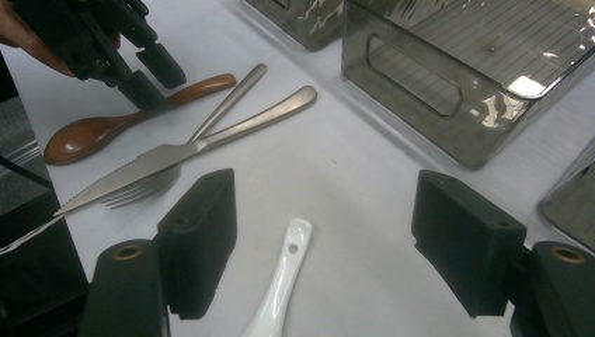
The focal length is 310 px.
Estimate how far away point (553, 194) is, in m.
0.197
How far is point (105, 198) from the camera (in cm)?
23.9
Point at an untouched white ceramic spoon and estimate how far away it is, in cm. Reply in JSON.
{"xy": [275, 304], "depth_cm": 18.6}
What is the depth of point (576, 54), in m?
0.279
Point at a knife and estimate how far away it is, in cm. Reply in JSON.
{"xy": [166, 155], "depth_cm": 25.3}
